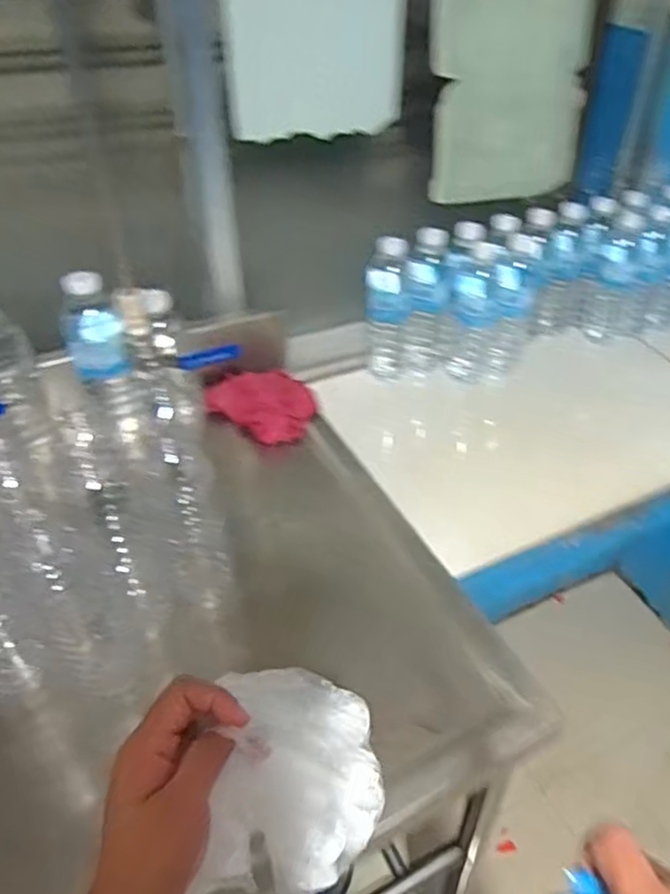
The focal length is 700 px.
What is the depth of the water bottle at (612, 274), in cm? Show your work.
Edge pixels: (631, 209), (599, 341)
Real size: about 21.9 cm
Size in pixels = sqrt((631 - 599)^2 + (341 - 209)^2) = 136 px
Depth = focal length * real size / size in pixels = 700 * 21.9 / 136 = 112.7 cm
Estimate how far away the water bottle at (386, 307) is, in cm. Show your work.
Edge pixels: (385, 236), (388, 379)
Real size: about 20.7 cm
Size in pixels = sqrt((388 - 385)^2 + (379 - 236)^2) = 143 px
Depth = focal length * real size / size in pixels = 700 * 20.7 / 143 = 101.3 cm
